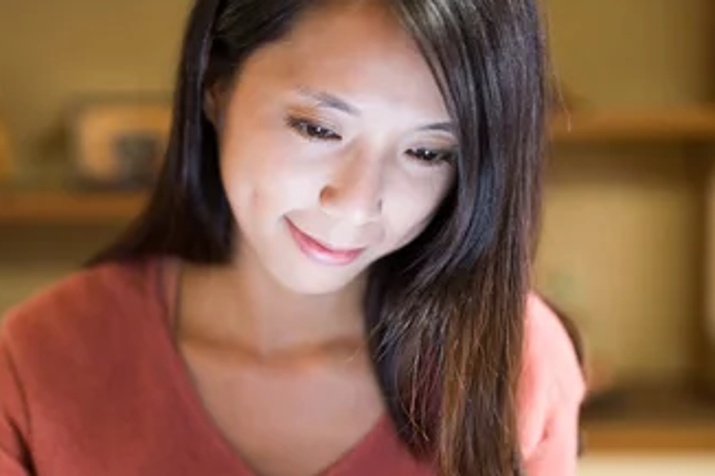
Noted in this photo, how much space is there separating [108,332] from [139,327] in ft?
0.09

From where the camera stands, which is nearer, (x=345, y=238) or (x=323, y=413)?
(x=345, y=238)

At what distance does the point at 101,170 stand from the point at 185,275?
159cm

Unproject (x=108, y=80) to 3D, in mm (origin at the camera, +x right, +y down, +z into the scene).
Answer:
(-589, -374, 2644)

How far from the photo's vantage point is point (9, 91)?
8.62 feet

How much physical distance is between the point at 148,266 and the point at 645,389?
72.3 inches

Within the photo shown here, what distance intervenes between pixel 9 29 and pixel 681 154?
1602mm

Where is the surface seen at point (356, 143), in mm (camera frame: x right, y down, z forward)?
(-1, -65, 784)

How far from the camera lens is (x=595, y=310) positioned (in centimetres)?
274

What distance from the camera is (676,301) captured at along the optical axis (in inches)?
108

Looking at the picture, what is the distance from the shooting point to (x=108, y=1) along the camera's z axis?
263 centimetres

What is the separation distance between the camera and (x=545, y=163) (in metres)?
0.89

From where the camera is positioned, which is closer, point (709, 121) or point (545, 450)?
point (545, 450)

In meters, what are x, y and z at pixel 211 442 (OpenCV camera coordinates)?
(-0.12, 0.17, 0.92)

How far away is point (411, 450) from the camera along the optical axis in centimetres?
94

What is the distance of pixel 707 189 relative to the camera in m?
2.70

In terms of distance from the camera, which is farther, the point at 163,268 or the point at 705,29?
the point at 705,29

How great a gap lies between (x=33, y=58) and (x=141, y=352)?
1842mm

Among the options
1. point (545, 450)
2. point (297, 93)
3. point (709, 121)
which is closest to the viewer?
point (297, 93)

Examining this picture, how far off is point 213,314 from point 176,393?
0.30 ft

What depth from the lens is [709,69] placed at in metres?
2.72

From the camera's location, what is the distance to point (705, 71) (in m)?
2.72

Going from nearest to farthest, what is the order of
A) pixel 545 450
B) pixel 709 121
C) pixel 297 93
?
pixel 297 93 < pixel 545 450 < pixel 709 121
